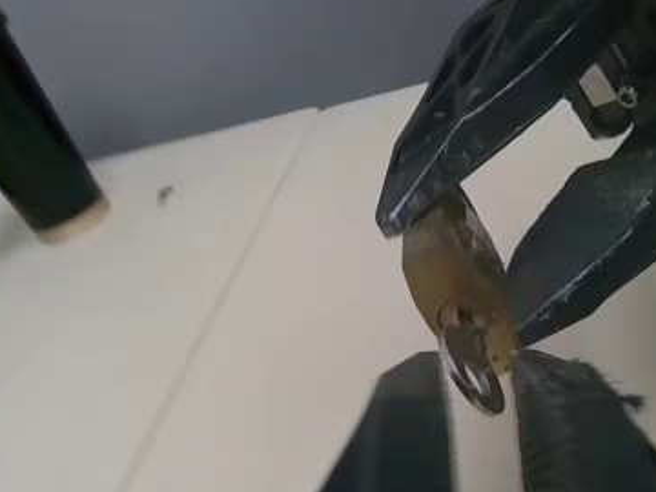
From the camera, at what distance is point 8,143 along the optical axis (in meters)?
0.603

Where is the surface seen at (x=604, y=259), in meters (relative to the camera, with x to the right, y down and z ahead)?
(0.044, 0.002, 0.110)

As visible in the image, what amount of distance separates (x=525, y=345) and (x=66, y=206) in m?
0.565

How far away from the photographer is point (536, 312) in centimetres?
10.8

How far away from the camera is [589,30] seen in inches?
4.36

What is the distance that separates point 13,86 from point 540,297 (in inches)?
22.87

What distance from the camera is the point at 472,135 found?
0.112 meters

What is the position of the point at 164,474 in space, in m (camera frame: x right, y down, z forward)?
(-0.073, 0.103, 0.327)

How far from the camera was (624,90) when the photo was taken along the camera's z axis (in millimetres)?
149

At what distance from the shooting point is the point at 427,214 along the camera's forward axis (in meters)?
0.115

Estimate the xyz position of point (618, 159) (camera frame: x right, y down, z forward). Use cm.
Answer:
(5.5, -1.7, 13.2)

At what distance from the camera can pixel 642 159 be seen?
12.7 centimetres

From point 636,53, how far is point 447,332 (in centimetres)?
7.4

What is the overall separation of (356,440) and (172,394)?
31.9 cm

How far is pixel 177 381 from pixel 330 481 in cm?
33.0

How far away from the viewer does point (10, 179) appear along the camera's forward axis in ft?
2.022

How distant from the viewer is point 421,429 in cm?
7.5

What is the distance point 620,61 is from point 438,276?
0.068m
